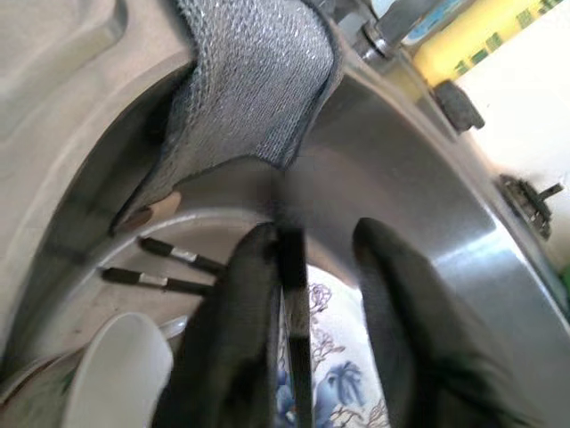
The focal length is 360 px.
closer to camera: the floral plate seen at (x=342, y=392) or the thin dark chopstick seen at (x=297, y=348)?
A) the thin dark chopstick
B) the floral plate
A

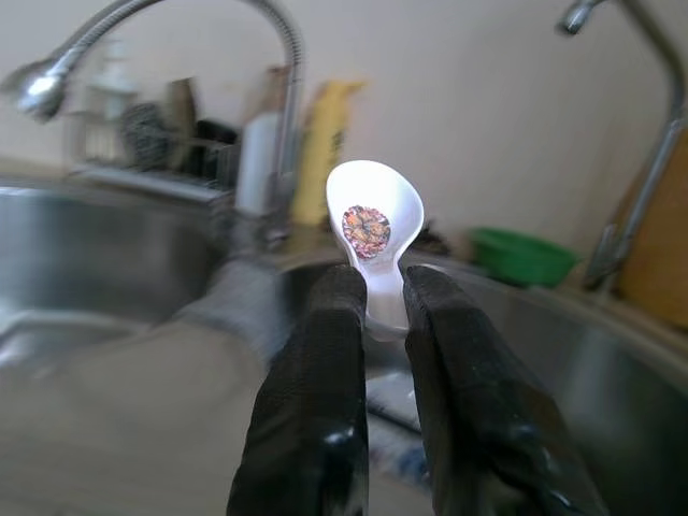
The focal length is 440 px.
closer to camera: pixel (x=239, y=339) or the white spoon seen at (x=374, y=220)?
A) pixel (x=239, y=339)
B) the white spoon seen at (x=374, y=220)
B

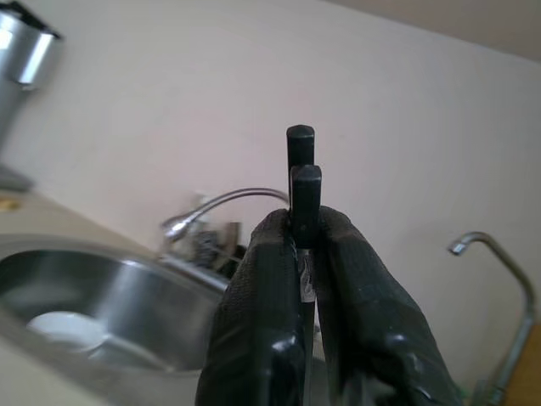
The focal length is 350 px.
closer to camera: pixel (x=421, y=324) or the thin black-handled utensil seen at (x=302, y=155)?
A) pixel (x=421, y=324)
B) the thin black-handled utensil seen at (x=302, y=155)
A

